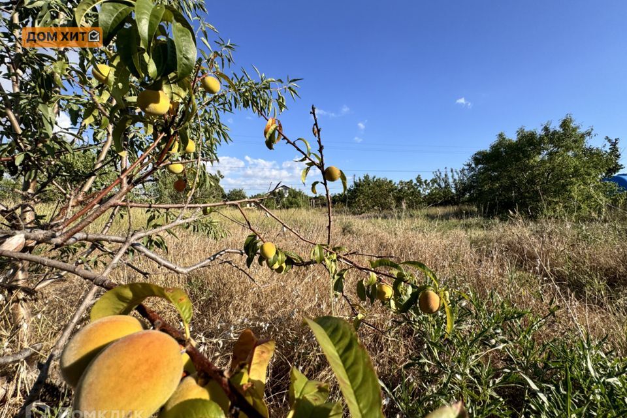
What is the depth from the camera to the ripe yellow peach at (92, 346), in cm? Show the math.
Edges: (64, 380), (137, 318)
Real size parallel to the image plane ≈ 8.8 cm
Apparent size = √((137 - 64)² + (380 - 318)²) = 96 px
Focal length ≈ 270 px
Depth = focal length × real size / apparent size = 270 × 8.8 / 96 = 24.8 cm
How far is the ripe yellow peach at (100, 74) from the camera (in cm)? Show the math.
Edges: (101, 64), (101, 82)
Real size parallel to the image plane ≈ 3.8 cm
Apparent size = 82 - 64 = 18 px
Depth = focal length × real size / apparent size = 270 × 3.8 / 18 = 57.0 cm
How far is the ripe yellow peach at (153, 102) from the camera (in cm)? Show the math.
Edges: (136, 103), (170, 103)
Real size parallel to the image plane ≈ 6.0 cm
Apparent size = 170 - 136 = 34 px
Depth = focal length × real size / apparent size = 270 × 6.0 / 34 = 47.6 cm
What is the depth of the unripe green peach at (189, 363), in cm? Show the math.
Edges: (184, 349), (189, 373)
Real size parallel to the image plane ≈ 2.4 cm
Apparent size = √((189 - 184)² + (373 - 349)²) = 25 px
Depth = focal length × real size / apparent size = 270 × 2.4 / 25 = 25.9 cm
